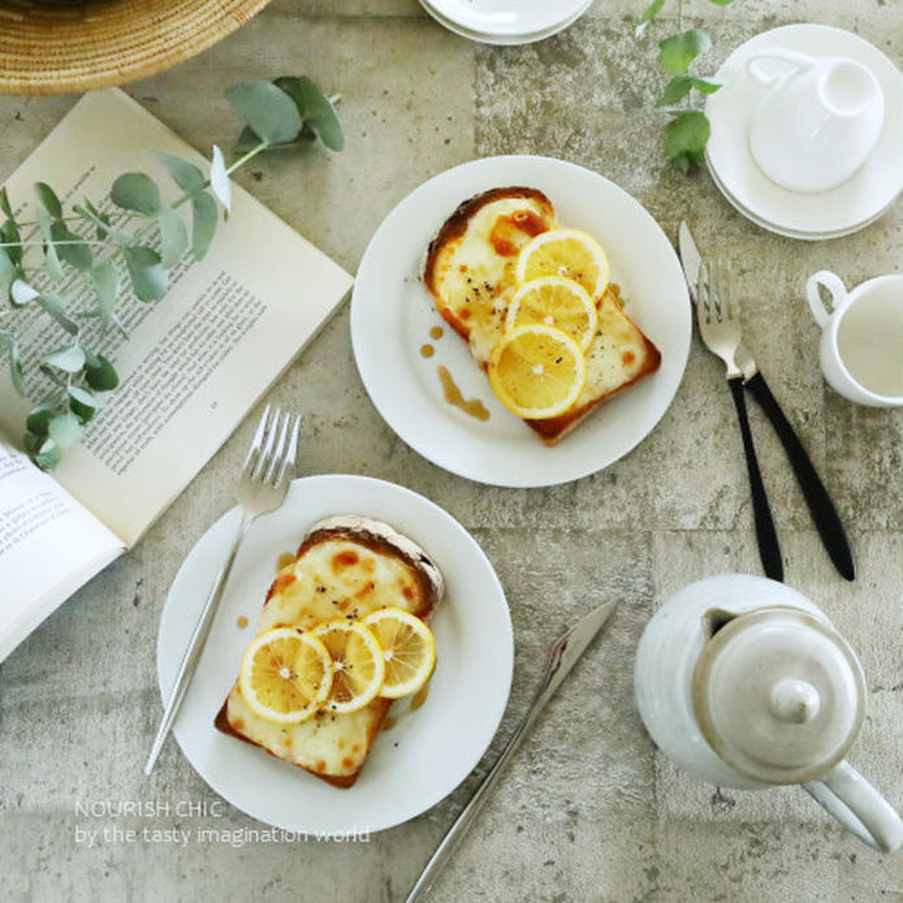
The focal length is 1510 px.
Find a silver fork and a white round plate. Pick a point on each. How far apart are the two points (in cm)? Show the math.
Silver fork: at (254, 504), depth ≈ 81.9 cm
White round plate: at (415, 735), depth ≈ 82.2 cm
Difference across the image ≈ 15.3 cm
Depth difference = 82.2 - 81.9 = 0.3 cm
Total distance = √(difference across the image² + depth difference²) = √(15.3² + 0.3²) = 15.3 cm
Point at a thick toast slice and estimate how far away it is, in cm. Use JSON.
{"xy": [329, 593], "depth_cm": 80.8}
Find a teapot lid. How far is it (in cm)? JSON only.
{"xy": [778, 695], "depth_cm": 69.5}
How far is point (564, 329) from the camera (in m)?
0.81
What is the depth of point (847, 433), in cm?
85.6
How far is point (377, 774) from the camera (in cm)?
81.9
